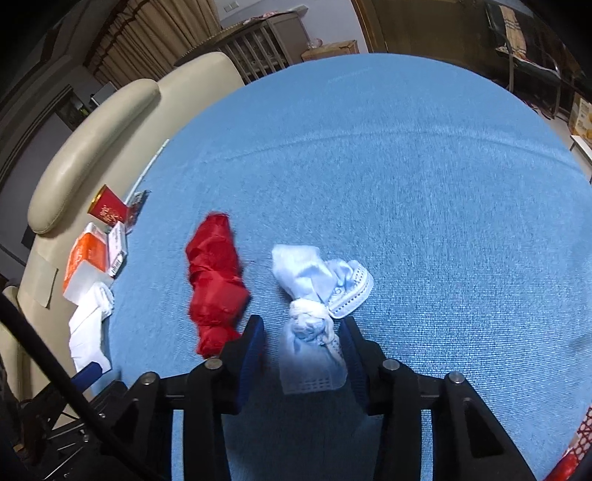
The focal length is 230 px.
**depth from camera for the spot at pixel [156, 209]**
~30 cm

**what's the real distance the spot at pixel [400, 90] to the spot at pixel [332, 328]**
~32 cm

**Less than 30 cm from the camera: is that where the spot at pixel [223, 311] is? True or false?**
True

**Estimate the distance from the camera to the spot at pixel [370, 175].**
~17 cm

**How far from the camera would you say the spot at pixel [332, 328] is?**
~11 cm

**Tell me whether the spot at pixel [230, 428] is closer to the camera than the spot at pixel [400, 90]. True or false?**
True

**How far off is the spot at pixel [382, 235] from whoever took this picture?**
~15 cm

